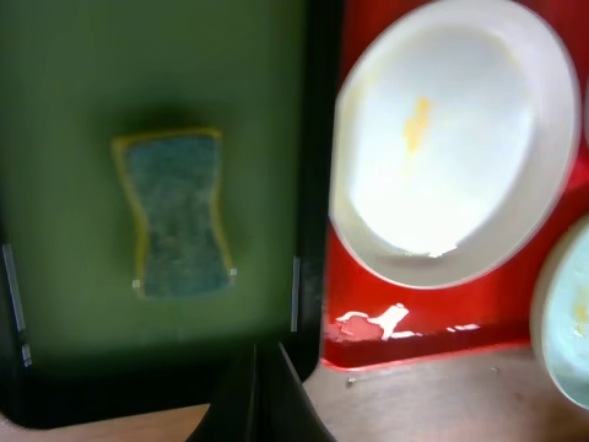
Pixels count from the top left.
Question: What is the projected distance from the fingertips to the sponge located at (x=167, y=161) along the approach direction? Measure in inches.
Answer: About 5.1 in.

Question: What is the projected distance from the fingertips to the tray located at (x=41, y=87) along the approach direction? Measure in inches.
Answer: About 5.6 in.

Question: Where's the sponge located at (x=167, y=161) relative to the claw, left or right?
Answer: Left, as far as I can tell.

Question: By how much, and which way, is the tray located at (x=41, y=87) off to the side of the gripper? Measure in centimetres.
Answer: Best guess: 11.6 cm to the left.

